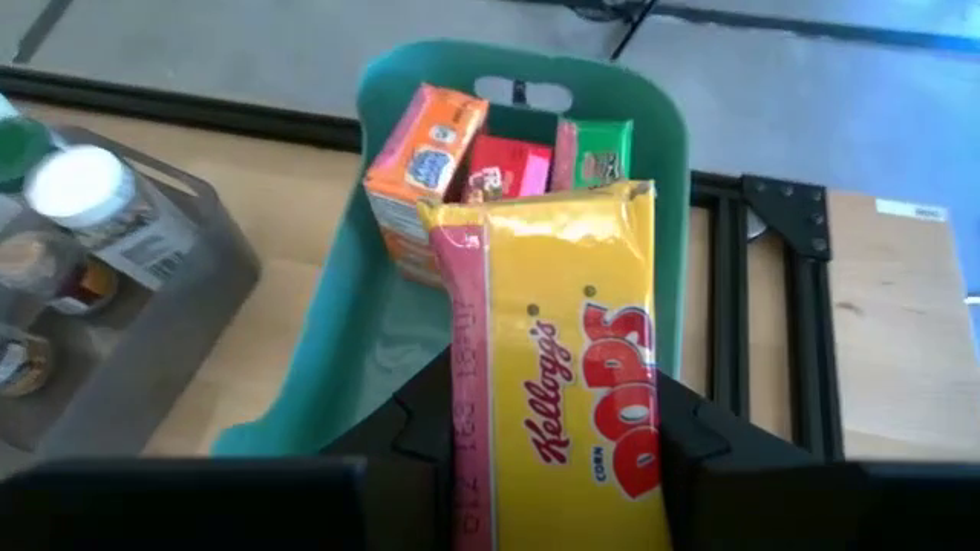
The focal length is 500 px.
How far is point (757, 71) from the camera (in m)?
1.538
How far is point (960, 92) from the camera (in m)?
1.515
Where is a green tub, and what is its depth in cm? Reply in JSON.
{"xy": [346, 368], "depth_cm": 31.1}
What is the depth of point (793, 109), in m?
1.483
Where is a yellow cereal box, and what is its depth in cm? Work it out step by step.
Location: (574, 383)
Endpoints: (454, 379), (654, 365)
Span in pixels = √((654 − 454)² + (379 − 365)²) = 200 px
True span ≈ 2.8 cm
Distance = focal length × true span / span in pixels = 500 × 2.8 / 200 = 7.0 cm
